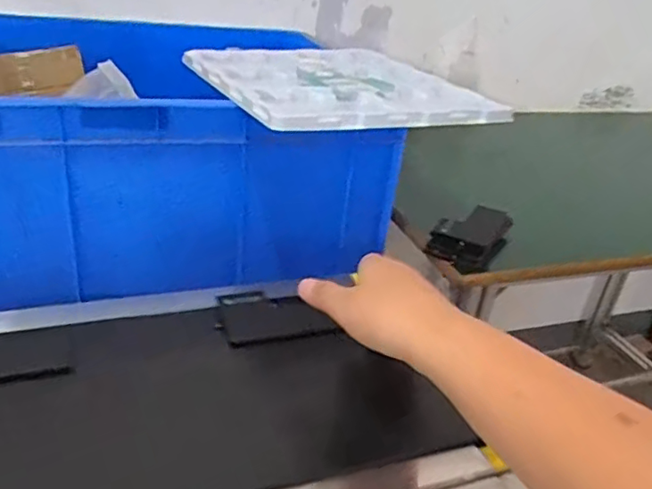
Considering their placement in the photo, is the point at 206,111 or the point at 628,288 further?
the point at 628,288

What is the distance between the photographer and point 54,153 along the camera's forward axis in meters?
0.564

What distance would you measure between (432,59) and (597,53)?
44.2 centimetres

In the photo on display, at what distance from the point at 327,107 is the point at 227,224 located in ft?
0.559

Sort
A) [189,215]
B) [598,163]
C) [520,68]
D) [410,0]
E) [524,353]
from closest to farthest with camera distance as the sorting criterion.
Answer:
1. [524,353]
2. [189,215]
3. [410,0]
4. [520,68]
5. [598,163]

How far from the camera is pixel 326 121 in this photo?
1.753 feet

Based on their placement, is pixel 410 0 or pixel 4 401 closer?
pixel 4 401

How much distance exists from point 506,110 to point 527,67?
2.386 feet

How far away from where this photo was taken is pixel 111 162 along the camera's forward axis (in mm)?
589

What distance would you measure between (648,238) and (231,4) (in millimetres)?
1330

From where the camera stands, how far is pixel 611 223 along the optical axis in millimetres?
1709

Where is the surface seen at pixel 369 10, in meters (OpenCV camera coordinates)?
(0.079, -0.426, 1.067)

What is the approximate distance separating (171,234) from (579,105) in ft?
3.573

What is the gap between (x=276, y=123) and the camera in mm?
519

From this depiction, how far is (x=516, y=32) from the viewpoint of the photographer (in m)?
1.225

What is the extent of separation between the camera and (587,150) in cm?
150.6

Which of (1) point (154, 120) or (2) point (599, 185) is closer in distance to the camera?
(1) point (154, 120)

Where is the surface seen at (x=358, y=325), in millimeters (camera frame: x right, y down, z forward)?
(20, 51, 370)

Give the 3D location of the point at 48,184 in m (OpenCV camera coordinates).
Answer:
(-0.276, -0.060, 0.577)

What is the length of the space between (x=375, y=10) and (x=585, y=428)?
94.0 cm

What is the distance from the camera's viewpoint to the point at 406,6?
1.078 meters

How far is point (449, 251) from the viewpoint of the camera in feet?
2.214

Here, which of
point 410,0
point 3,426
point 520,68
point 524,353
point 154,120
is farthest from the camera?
point 520,68
